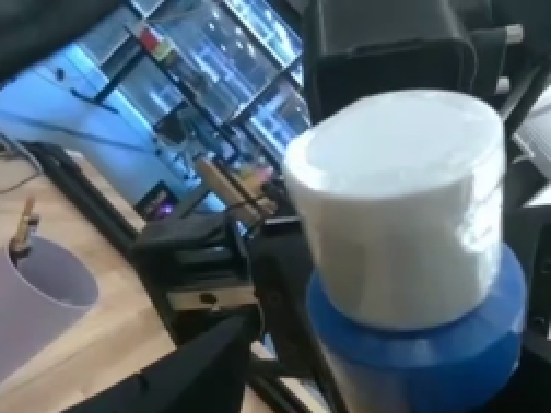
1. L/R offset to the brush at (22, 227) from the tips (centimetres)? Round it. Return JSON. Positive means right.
{"right_cm": -24}
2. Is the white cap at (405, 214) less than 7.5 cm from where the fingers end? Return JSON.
{"value": true}
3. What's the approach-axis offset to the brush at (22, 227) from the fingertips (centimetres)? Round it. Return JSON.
{"value_cm": 22}
